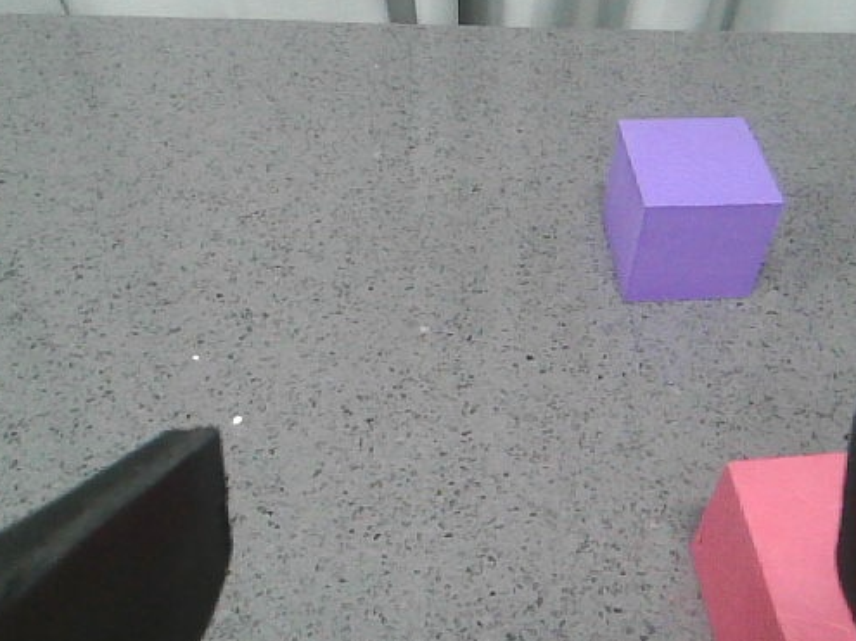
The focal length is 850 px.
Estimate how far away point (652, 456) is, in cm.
33.6
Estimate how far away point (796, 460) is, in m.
0.269
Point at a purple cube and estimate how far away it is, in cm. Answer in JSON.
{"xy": [692, 209], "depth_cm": 35.3}
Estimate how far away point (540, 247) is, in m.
0.414
